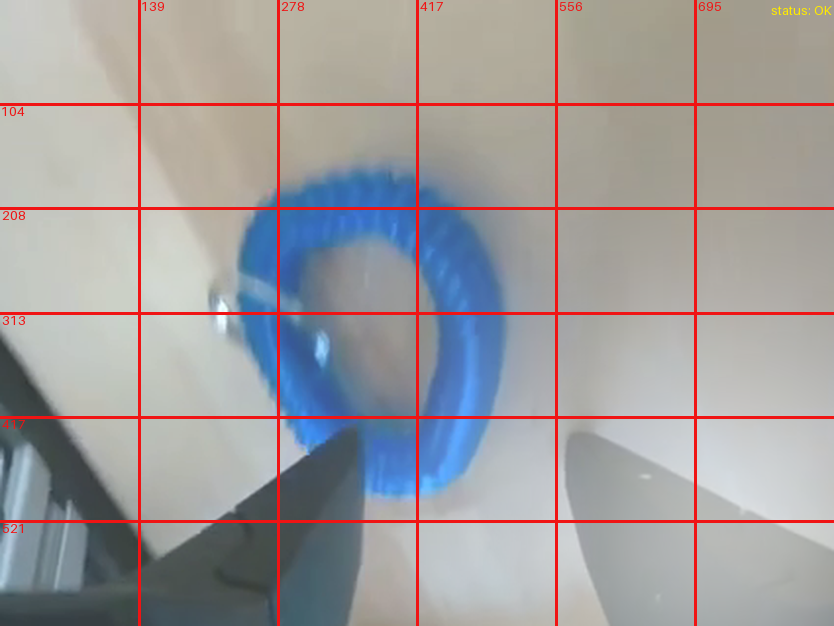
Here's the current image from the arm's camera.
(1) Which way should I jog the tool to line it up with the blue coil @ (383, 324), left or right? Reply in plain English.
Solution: The side of the gripper that the blue coil @ (383, 324) is on is the left.
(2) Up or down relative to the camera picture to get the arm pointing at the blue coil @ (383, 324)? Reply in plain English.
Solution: In this camera frame, the fingers aim at the blue coil @ (383, 324) once they move up.
